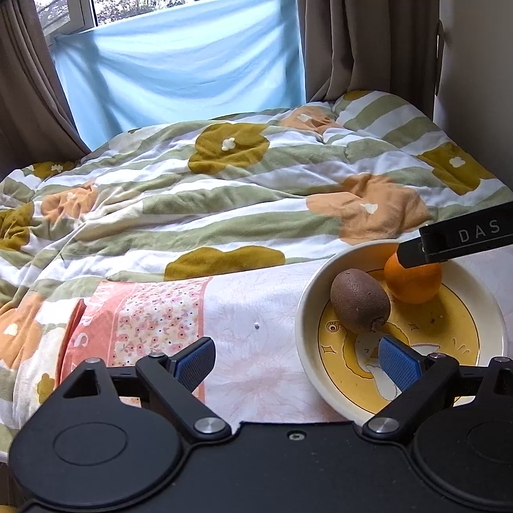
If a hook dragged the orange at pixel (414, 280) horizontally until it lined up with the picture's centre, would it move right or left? Left.
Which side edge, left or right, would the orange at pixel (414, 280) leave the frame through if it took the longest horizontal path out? Left.
